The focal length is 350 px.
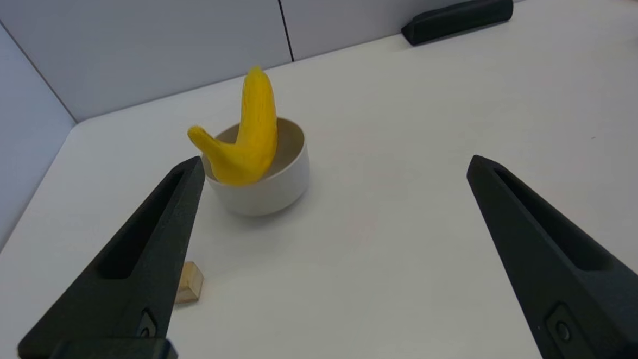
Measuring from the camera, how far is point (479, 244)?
29.5cm

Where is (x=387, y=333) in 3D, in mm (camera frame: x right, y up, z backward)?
(51, -115, -264)

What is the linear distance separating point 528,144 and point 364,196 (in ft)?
0.56

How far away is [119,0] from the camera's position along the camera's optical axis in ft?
1.69

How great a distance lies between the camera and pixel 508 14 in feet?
1.90

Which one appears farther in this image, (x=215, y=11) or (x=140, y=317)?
(x=215, y=11)

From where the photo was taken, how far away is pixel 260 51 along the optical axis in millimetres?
613

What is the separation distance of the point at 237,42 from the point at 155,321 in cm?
59.2

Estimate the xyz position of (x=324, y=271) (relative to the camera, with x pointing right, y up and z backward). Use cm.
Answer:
(0.4, -8.0, -30.9)

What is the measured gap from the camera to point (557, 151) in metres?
0.34

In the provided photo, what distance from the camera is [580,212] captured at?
29.4 centimetres

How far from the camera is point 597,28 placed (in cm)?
48.0

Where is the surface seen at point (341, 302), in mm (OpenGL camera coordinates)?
(18, -100, -287)

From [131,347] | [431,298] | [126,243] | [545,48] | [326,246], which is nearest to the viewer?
[131,347]

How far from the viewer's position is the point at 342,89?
0.50 m

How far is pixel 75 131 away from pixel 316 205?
0.49 m

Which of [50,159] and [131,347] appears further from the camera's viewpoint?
[50,159]

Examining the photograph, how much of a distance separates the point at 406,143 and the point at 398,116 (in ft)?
0.17

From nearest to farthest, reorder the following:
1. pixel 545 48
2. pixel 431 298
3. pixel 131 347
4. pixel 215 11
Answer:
1. pixel 131 347
2. pixel 431 298
3. pixel 545 48
4. pixel 215 11

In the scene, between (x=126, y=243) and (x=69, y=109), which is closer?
(x=126, y=243)

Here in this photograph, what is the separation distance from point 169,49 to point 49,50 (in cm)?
18.5

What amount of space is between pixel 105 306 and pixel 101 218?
0.41 metres

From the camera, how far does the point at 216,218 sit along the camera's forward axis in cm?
37.4
